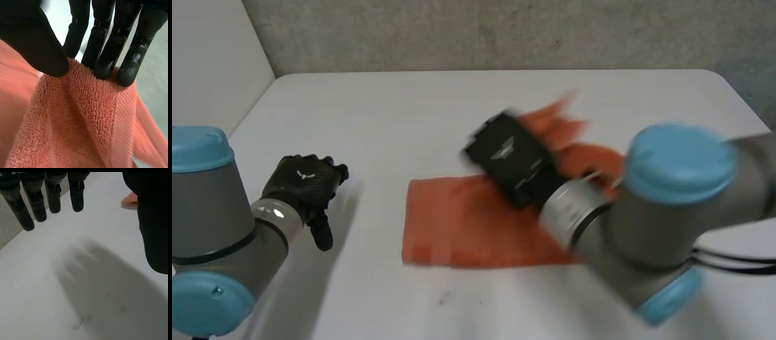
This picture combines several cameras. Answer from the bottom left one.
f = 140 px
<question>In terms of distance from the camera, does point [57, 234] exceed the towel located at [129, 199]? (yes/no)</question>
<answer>Yes</answer>
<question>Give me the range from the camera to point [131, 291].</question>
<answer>15.0 centimeters</answer>
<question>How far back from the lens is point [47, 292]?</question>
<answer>22.6 centimeters</answer>
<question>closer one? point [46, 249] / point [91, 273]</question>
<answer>Point [91, 273]</answer>
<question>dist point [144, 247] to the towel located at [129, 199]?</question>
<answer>12.6 centimeters</answer>
